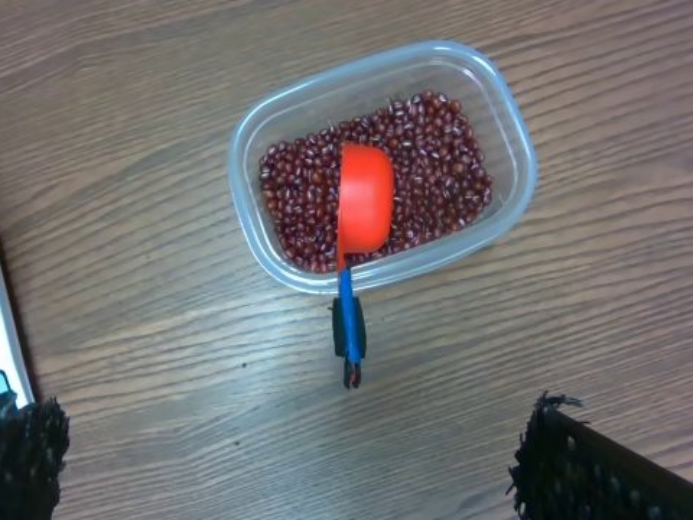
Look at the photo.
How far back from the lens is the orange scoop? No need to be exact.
Roughly 25 cm.
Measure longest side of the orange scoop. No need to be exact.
About 6 cm, I think.
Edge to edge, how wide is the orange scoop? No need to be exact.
The orange scoop: about 3 cm.
